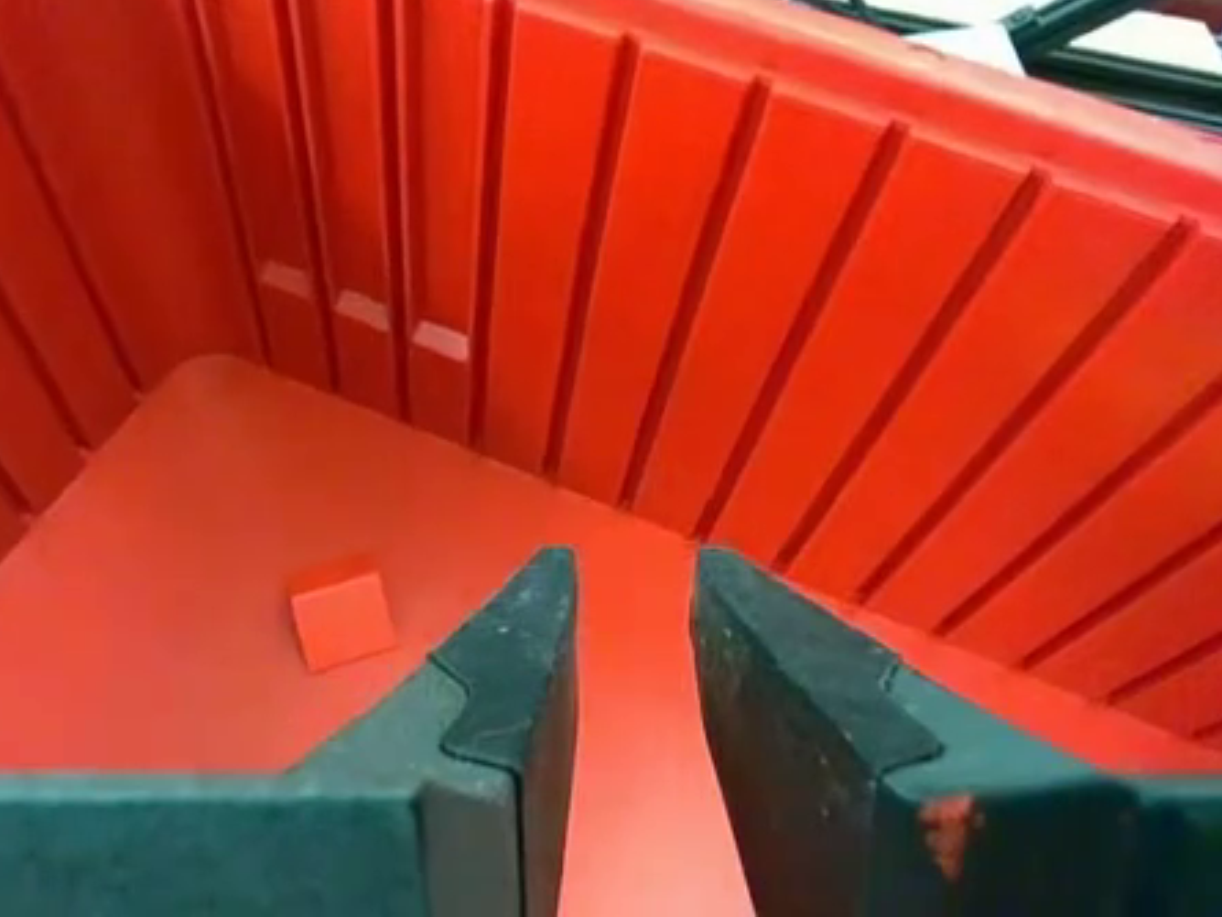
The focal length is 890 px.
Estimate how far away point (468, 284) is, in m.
0.293
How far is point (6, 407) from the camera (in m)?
0.295
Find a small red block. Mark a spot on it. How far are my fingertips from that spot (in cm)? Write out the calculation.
Where the fingertips would meet: at (636, 587), depth ≈ 11.0 cm
Small red block: at (336, 597), depth ≈ 30.8 cm
Forward = object depth − fingertip depth = 30.8 − 11.0 = 19.8 cm
Right of the fingertips ≈ -8.6 cm
Down from the fingertips ≈ 3.8 cm
Straight-line distance = √(forward² + right² + down²) = √(19.8² + (-8.6)² + 3.8²) = 21.9 cm
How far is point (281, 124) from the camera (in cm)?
27.2
